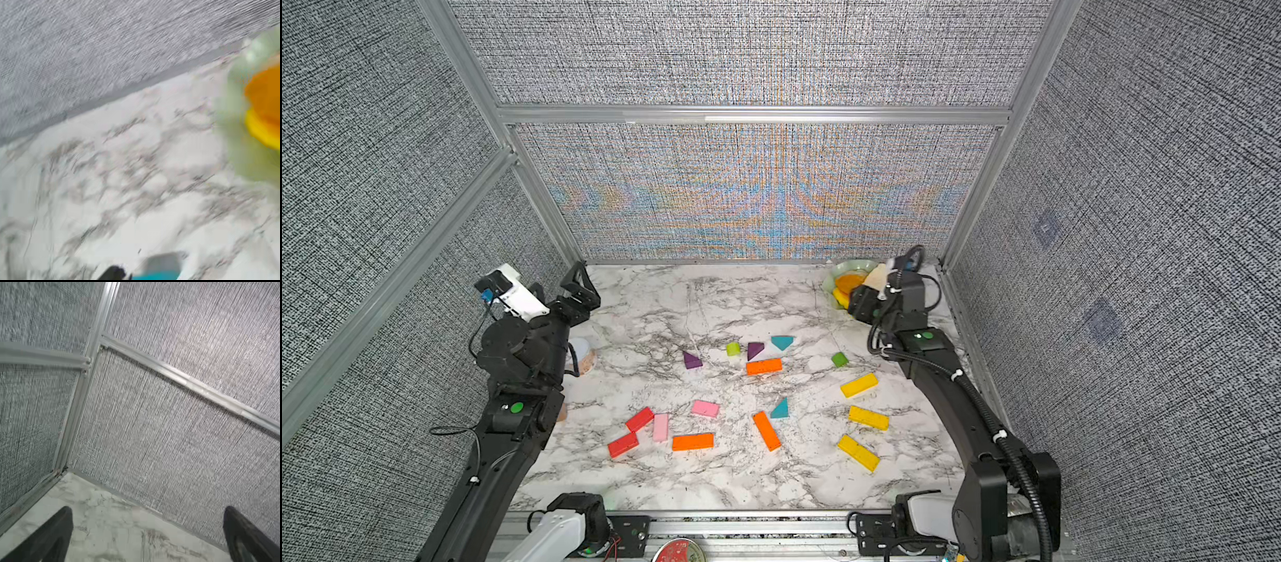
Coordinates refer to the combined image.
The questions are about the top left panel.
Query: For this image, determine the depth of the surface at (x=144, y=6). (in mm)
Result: 400 millimeters
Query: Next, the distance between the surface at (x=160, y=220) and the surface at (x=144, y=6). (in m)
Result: 0.279 meters
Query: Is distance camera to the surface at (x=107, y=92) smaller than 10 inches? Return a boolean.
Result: false
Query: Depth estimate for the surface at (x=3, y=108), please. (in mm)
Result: 656 millimeters
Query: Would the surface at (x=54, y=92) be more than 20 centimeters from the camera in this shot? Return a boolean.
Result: true
